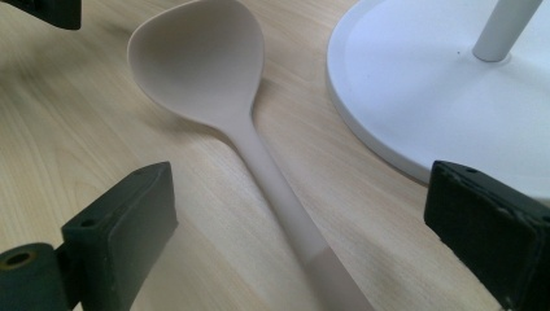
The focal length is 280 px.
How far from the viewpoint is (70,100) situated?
9.01 inches

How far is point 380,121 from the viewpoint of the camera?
0.166 meters

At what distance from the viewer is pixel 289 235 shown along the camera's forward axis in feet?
0.480

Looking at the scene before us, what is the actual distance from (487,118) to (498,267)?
119 millimetres

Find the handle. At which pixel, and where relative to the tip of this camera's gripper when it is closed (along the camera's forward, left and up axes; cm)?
(286,207), offset (4.2, 0.3, -2.2)

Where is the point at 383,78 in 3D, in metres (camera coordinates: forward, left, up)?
(0.184, -0.071, 0.050)

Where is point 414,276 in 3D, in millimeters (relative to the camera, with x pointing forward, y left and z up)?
(129, -64, -56)

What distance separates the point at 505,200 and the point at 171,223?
9.3 centimetres

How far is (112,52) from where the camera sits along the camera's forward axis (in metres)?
0.260

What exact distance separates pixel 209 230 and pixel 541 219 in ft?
0.439

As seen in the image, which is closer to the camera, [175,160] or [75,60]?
[175,160]

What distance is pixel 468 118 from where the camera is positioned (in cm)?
15.9

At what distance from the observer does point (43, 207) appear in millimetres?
174

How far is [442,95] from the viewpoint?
17.0 centimetres

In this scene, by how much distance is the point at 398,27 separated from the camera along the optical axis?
0.209 metres

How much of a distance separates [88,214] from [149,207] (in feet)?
0.050

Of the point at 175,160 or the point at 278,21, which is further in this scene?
the point at 278,21

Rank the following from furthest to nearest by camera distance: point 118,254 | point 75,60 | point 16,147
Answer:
point 75,60
point 16,147
point 118,254
